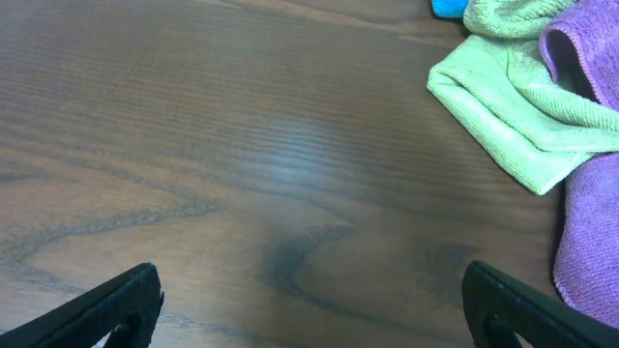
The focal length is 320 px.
Prompt: With fingertips that can travel 0.081 m in a straight line, would the gripper manage to reach the green cloth seen at <540, 127>? Write 1 for yes and 0 for no.
Response: 0

Prompt: The violet cloth seen at <578, 40> needs to end up where the green cloth seen at <540, 127> is; how far left/right, up/down and forward/back should it go by the camera's axes? I need it in m. Use signs: + is right and down and forward.
Response: -0.023, 0.056, 0.003

